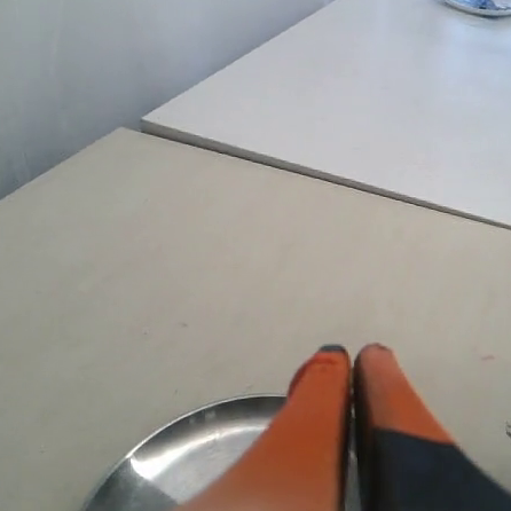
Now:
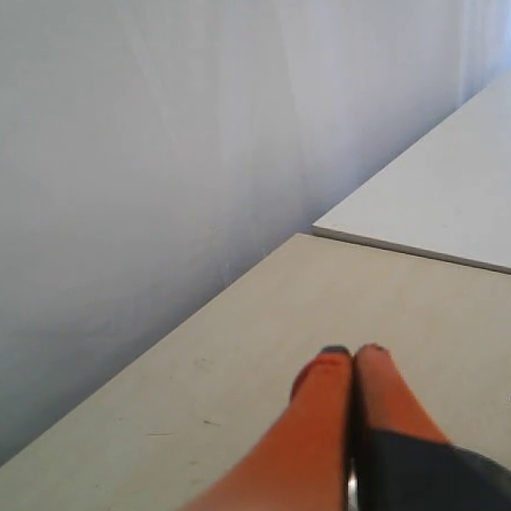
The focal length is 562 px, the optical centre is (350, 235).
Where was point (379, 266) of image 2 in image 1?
[225, 175]
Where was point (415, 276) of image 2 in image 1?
[268, 190]
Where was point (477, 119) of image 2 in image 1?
[345, 21]
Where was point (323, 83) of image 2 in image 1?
out of view
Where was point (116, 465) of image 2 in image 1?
out of view
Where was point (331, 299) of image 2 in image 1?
[161, 212]
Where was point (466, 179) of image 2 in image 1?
[332, 84]
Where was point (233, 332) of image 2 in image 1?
[17, 249]
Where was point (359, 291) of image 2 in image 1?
[197, 204]
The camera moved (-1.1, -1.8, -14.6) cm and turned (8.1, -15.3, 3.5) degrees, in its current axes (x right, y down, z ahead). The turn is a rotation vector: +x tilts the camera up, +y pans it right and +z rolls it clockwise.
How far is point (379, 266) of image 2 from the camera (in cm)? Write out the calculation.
Same point in image 1: (225, 175)
Lens distortion: small
Without the rotation = (225, 175) rotated by (-8.1, 15.3, -3.5) degrees = (377, 259)
Parallax in y = 259 − 266 = -7 px, too small to triangulate
Estimated depth ≈ 95.8 cm
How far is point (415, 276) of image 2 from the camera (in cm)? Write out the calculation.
Same point in image 1: (268, 190)
Lens distortion: small
Without the rotation = (268, 190) rotated by (-8.1, 15.3, -3.5) degrees = (419, 270)
Parallax in y = 270 − 276 = -6 px, too small to triangulate
Estimated depth ≈ 91.8 cm
